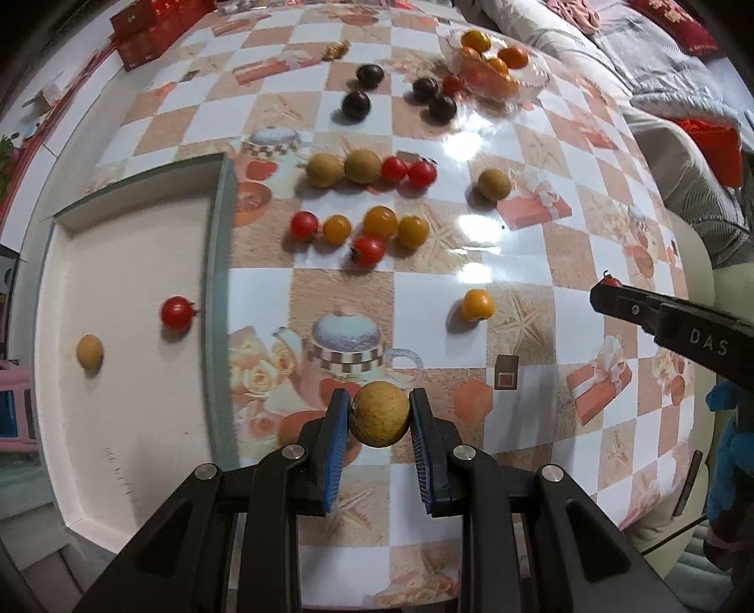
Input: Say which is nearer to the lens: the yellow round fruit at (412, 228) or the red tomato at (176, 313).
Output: Looks like the red tomato.
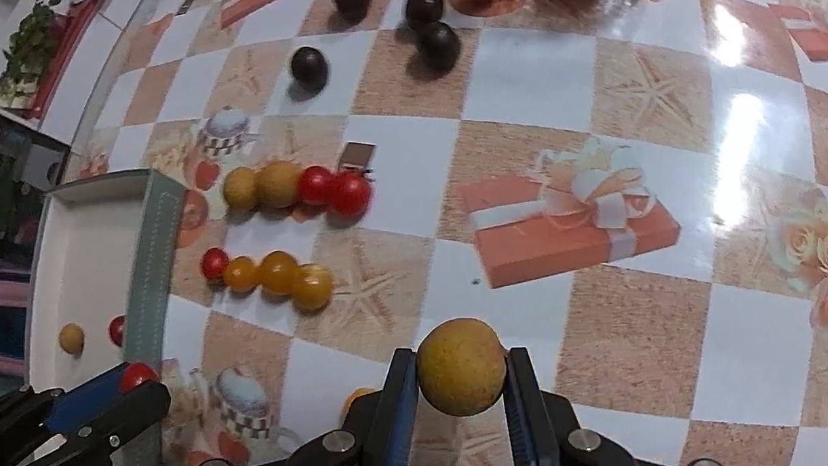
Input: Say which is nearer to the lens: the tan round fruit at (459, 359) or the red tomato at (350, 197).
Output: Looks like the tan round fruit.
